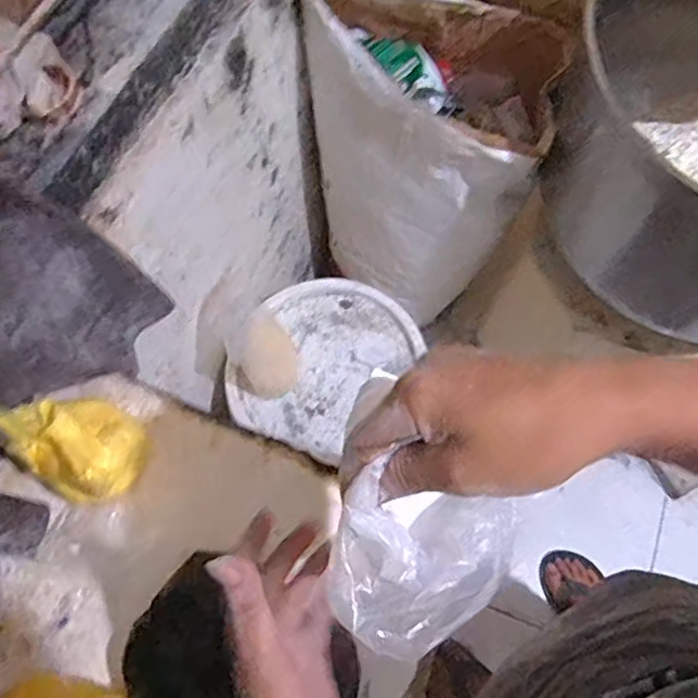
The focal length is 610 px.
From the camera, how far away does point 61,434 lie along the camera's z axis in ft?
1.557

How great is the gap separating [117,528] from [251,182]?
20.06 inches

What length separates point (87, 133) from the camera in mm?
565

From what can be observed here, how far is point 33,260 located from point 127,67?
0.676ft

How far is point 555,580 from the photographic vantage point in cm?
112.1

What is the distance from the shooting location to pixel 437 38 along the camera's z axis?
804mm

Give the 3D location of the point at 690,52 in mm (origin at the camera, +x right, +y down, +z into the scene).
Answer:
(495, -429, 845)

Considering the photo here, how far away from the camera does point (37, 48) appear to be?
0.556 m

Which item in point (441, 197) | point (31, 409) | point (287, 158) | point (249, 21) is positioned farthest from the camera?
point (287, 158)

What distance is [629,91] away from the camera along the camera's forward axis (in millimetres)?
894

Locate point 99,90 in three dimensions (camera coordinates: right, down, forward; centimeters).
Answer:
(-23.1, -24.0, 57.8)

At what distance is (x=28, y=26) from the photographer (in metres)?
0.538

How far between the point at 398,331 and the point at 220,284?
0.915 ft

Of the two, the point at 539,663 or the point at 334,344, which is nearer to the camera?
the point at 539,663

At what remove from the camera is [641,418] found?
0.219 metres

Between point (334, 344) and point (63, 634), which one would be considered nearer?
point (63, 634)

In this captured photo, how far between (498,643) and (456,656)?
0.259ft

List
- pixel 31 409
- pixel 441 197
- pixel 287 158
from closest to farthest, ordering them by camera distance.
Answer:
pixel 31 409 < pixel 441 197 < pixel 287 158

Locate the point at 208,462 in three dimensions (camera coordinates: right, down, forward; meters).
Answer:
(-0.125, 0.102, 0.559)

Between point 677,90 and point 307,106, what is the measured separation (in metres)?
0.556

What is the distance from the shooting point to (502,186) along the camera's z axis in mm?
759

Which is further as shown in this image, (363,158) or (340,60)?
(363,158)

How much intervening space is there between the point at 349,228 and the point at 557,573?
0.743 meters
